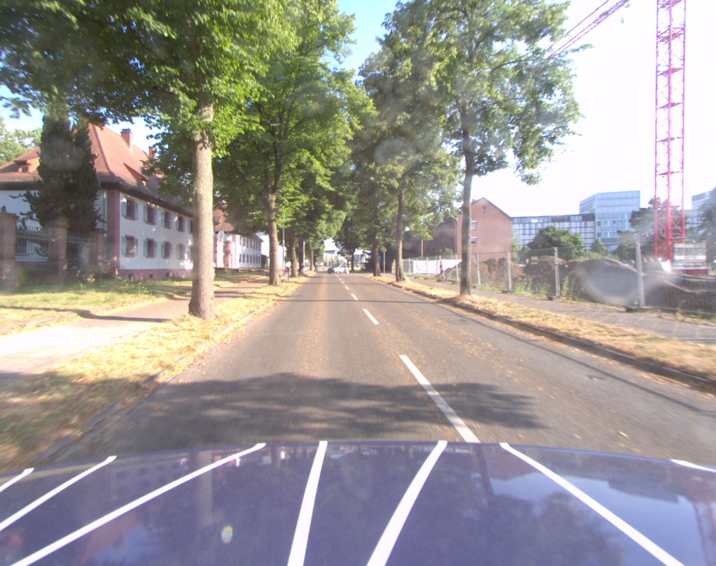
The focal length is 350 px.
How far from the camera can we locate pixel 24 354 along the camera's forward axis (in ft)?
18.2

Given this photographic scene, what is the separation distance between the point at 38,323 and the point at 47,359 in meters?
3.23

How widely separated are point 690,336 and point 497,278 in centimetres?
3202

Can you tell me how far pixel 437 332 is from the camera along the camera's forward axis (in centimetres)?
917

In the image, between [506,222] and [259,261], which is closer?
[506,222]

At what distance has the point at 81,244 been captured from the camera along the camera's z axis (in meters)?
20.5

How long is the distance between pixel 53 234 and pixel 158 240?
1209 centimetres

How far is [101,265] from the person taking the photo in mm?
22128

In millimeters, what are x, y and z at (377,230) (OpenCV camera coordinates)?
(1793, -5390, 36013)

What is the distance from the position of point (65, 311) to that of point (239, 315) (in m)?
4.84

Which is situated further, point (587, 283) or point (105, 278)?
point (587, 283)

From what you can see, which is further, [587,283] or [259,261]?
[259,261]

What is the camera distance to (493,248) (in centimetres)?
6215

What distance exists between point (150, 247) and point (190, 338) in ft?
88.2

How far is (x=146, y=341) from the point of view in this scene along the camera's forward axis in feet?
21.9

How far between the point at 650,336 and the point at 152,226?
107 ft

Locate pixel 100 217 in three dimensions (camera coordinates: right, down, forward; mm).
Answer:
(-16909, -4254, 21222)

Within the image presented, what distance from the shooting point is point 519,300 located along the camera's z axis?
16.0 metres

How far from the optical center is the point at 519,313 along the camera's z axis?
11688mm

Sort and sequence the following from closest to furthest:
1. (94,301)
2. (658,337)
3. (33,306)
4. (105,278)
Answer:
(658,337), (33,306), (94,301), (105,278)

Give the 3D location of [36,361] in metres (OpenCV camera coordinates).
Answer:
(-5.29, 1.28, 5.33)

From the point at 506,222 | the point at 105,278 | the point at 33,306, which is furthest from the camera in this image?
the point at 506,222

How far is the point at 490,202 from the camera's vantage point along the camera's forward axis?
6171 centimetres
